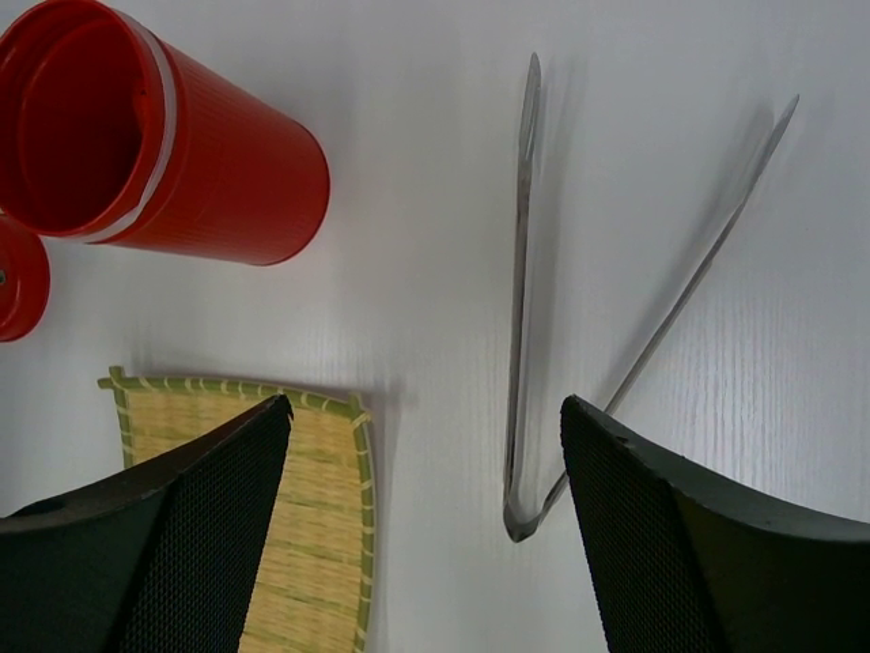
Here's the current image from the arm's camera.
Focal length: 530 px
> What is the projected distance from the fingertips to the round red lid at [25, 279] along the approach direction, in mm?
about 223 mm
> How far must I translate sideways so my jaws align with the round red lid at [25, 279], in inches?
12.7 in left
